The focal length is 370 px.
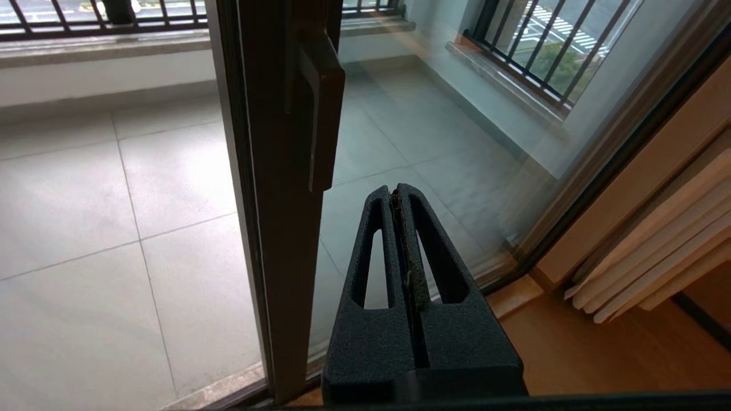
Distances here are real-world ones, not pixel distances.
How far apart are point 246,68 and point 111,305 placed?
1.23 metres

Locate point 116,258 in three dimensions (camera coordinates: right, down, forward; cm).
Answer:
(-86.9, 17.4, 127.5)

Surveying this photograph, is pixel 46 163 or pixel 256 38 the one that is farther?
pixel 46 163

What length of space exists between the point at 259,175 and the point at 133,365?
1045 mm

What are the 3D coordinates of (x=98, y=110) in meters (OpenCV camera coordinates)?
(-1.241, -0.458, 1.693)

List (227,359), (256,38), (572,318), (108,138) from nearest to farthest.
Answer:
(256,38)
(227,359)
(572,318)
(108,138)

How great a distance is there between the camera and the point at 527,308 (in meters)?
1.32

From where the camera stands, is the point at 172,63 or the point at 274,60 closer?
the point at 274,60

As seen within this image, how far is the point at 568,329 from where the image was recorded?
1308 mm

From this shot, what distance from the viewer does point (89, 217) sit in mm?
1361

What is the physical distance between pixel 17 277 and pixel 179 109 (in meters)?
0.96

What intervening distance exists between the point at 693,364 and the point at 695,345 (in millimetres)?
82

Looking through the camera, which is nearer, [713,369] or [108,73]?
[713,369]

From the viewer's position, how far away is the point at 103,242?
1.31 m

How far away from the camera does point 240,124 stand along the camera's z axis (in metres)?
0.33

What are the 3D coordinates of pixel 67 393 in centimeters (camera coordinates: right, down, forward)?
(-81.8, 50.9, 100.2)

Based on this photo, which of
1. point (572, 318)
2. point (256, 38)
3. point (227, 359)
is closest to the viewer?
point (256, 38)

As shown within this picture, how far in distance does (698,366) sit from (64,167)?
2545 mm

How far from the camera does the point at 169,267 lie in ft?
4.20

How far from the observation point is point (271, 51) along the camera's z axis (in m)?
0.27

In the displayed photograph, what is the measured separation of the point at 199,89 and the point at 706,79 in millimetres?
1932

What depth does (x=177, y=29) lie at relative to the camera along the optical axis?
171.0 centimetres

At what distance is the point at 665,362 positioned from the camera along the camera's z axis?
1.29 metres
